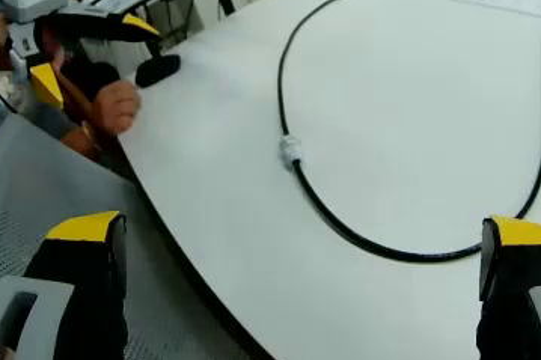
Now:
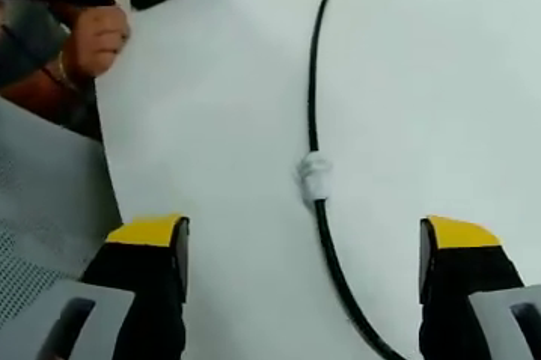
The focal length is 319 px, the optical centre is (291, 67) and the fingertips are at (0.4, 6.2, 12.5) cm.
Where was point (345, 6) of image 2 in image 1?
[299, 60]
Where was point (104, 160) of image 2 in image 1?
[143, 193]
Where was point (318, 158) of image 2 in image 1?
[291, 138]
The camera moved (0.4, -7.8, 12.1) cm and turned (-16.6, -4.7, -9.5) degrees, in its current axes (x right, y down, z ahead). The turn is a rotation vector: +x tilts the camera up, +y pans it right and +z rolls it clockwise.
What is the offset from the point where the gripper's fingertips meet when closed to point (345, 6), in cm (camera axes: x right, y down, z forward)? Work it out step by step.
Same point in image 1: (299, 60)
Lens distortion: small
Without the rotation = (299, 60) rotated by (16.6, 4.7, 9.5) degrees = (336, -32)
Parallax in y = -32 - 6 = -38 px
Pixels from centre = -32 - 67 = -99 px
Depth = (focal length × move down - pixels from centre × move ahead) / parallax = (319 × (-7.8) - (-99) × 12.1) / (-38) = (-2488.2 - (-1197.9)) / (-38) = -1290.3 / (-38) = 34.0 cm
Right of the camera ≈ 5.9 cm
Down from the camera ≈ -6.6 cm
Offset = (right, down, depth) - fingertips = (5.9, -6.6, 34.0) - (0.4, 6.2, 12.5) = (5.5, -12.8, 21.5) cm
Between the fingers? no
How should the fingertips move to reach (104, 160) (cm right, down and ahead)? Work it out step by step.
Same point in image 1: (143, 193)
Lens distortion: significant, but it mostly cancels in the depth
Without the rotation = (143, 193) rotated by (16.6, 4.7, 9.5) degrees = (171, 71)
Parallax in y = 71 - 160 = -89 px
Pixels from centre = 71 - 67 = 4 px
Depth = (focal length × move down - pixels from centre × move ahead) / parallax = (319 × (-7.8) - 4 × 12.1) / (-89) = (-2488.2 - 48.4) / (-89) = -2536.6 / (-89) = 28.5 cm
Right of the camera ≈ -19.7 cm
Down from the camera ≈ 9.8 cm
Offset = (right, down, depth) - fingertips = (-19.7, 9.8, 28.5) - (0.4, 6.2, 12.5) = (-20.1, 3.6, 16.0) cm
Between the fingers? no
